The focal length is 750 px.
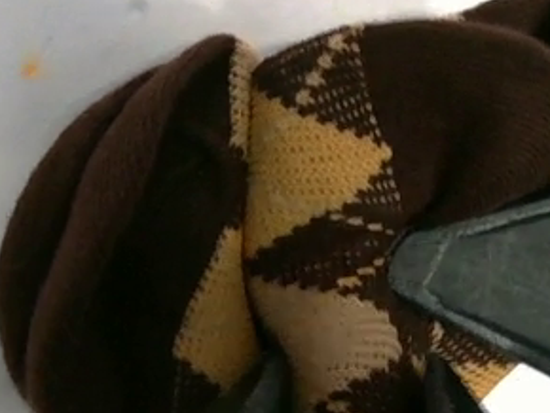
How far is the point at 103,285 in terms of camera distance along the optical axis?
0.429 feet

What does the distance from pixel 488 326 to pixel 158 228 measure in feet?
0.204

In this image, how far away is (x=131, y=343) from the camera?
0.133 m

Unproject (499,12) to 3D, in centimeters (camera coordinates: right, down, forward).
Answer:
(4.0, -3.4, 13.0)

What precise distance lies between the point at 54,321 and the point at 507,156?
0.081m

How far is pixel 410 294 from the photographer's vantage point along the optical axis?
0.131 m

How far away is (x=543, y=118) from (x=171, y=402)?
0.082 metres

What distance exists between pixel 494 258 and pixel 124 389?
71 millimetres

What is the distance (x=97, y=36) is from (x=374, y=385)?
0.256ft

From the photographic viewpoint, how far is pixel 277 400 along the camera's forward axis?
0.368ft

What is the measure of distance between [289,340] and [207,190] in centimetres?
3.0

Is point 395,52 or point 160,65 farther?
point 160,65

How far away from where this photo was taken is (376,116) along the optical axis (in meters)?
0.126

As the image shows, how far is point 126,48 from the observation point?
14.1 cm

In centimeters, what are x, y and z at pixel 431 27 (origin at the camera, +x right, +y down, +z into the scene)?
(2.6, -2.9, 12.2)

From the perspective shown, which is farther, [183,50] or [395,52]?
[183,50]

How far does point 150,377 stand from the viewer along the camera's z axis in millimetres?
133

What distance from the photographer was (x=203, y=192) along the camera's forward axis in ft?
0.435

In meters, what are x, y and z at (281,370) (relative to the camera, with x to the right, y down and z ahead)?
(0.001, 0.029, 0.131)

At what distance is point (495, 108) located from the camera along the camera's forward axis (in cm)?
12.4
